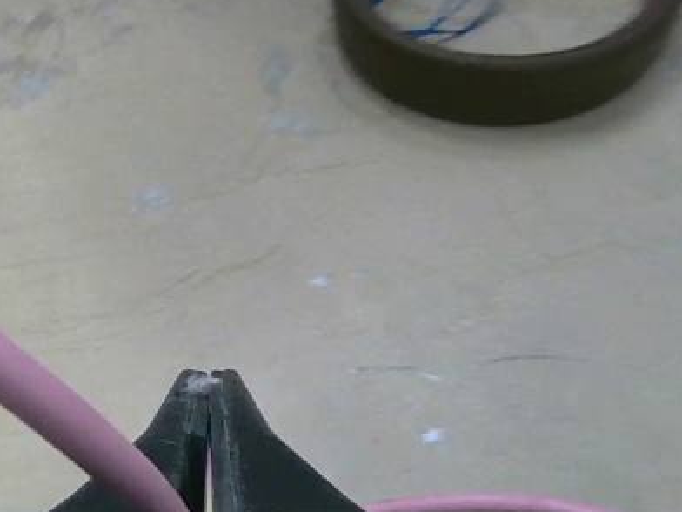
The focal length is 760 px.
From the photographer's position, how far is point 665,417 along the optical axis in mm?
249

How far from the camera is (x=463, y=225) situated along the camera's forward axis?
29.9 centimetres

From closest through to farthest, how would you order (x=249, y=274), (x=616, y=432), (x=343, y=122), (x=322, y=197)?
(x=616, y=432)
(x=249, y=274)
(x=322, y=197)
(x=343, y=122)

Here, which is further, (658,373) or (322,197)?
(322,197)

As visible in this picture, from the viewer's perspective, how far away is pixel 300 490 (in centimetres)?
8.5

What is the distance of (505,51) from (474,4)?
38 millimetres

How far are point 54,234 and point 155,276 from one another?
0.171 ft

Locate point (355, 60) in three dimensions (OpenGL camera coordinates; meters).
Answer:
(0.005, 0.087, -0.348)

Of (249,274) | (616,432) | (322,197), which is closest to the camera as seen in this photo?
(616,432)

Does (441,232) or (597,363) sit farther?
(441,232)

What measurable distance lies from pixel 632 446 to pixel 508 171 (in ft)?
0.390

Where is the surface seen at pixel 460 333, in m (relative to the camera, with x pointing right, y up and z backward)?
(0.040, -0.027, -0.269)

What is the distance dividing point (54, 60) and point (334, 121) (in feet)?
0.505

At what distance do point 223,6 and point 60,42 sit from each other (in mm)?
88

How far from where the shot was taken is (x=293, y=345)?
26.6 centimetres

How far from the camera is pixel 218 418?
0.359 ft

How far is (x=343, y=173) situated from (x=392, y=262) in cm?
5.0

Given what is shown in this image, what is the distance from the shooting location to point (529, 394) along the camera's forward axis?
0.833 ft

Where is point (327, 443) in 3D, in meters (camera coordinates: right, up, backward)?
(-0.005, -0.060, -0.243)

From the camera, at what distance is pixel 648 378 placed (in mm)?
257

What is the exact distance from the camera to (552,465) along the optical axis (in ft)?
0.783

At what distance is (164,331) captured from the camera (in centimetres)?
27.1

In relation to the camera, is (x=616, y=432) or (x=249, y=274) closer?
(x=616, y=432)
